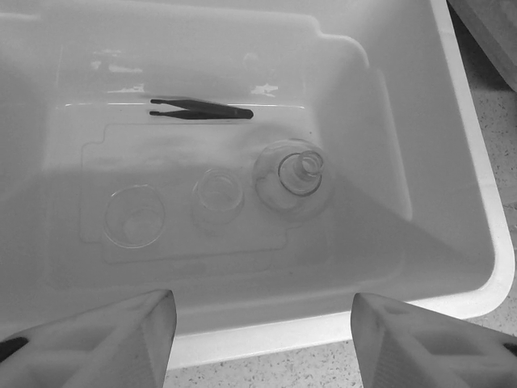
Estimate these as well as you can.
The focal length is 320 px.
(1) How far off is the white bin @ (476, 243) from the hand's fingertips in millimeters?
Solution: About 148 millimetres
